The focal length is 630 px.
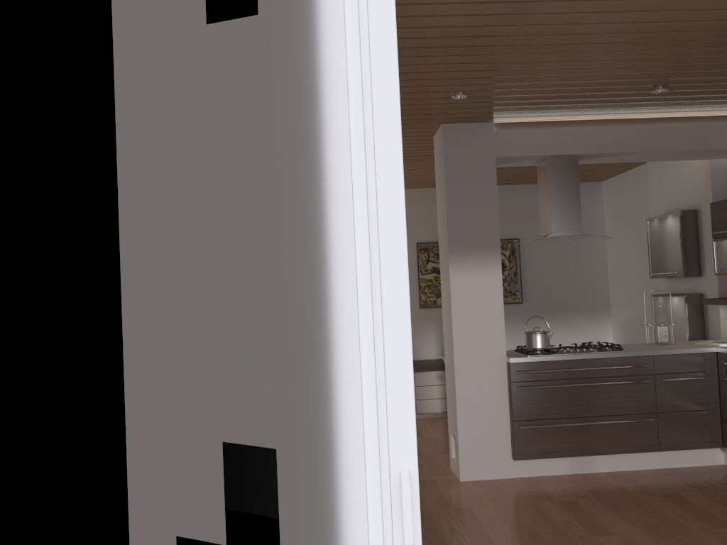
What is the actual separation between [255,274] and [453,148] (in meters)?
3.77

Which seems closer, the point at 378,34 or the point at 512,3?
the point at 378,34

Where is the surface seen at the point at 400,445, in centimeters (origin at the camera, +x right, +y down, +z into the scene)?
(8, 35, 129)

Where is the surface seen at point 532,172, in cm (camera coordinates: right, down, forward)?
(187, -112, 699)

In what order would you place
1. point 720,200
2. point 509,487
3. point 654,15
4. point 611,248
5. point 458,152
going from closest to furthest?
point 654,15, point 509,487, point 458,152, point 720,200, point 611,248

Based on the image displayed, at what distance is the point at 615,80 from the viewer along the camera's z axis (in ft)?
13.0

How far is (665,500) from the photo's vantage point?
161 inches

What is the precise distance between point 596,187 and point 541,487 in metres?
4.57

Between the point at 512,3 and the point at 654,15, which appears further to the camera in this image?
the point at 654,15

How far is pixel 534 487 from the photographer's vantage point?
14.7ft

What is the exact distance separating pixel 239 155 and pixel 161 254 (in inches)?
9.8

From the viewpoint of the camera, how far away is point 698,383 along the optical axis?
187 inches

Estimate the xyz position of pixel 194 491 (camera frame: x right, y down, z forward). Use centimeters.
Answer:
(-33, 43, 123)

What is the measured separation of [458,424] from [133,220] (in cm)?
386

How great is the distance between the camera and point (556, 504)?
4.10 m

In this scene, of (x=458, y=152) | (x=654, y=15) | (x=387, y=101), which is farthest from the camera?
(x=458, y=152)

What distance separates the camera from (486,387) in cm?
474

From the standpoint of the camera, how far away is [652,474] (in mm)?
4657

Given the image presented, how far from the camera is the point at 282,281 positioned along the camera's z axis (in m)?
1.26

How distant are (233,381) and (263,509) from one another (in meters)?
0.26

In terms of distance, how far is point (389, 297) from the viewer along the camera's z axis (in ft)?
4.25

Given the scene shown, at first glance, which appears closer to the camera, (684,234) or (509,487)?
(509,487)

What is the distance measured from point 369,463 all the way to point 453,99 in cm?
338
